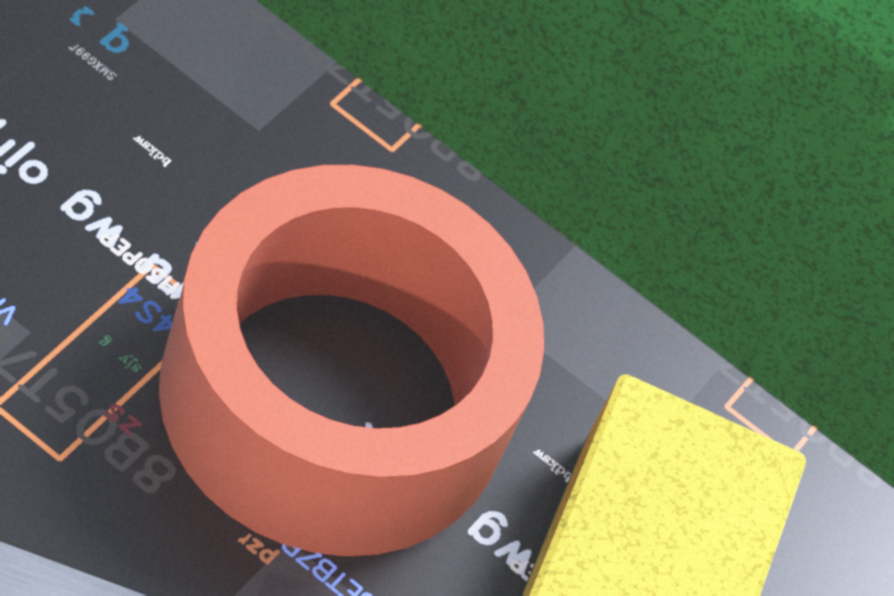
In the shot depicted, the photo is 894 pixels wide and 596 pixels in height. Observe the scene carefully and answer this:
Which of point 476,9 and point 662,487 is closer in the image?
point 662,487

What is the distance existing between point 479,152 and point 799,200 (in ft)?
0.576

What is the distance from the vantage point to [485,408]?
2.583ft

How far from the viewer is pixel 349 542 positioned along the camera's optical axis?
0.799 metres

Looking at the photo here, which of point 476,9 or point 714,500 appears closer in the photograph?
point 714,500

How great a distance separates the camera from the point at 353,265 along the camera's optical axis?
0.841 metres

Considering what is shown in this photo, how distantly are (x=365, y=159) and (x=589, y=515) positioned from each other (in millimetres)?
162

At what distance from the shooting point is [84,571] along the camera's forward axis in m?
0.783

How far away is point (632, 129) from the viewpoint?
46.63 inches

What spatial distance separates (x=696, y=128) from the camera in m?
1.159

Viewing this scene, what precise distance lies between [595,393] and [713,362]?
0.043 metres

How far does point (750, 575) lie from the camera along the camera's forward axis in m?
0.787

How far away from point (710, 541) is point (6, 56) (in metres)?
0.275

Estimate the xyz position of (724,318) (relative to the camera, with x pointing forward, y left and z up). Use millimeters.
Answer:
(1224, -124, -9)

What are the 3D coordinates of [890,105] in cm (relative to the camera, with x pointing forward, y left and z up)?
(108.1, -17.5, 7.6)

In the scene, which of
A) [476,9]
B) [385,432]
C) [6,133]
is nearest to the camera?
[385,432]

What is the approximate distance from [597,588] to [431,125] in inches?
20.62

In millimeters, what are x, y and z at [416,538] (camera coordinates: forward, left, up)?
(810, 9, -71)

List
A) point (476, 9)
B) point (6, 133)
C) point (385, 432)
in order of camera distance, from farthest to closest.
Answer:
point (476, 9) → point (6, 133) → point (385, 432)

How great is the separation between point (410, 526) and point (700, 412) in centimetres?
9.3

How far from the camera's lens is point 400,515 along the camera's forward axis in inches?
31.12

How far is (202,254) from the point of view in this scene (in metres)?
0.794
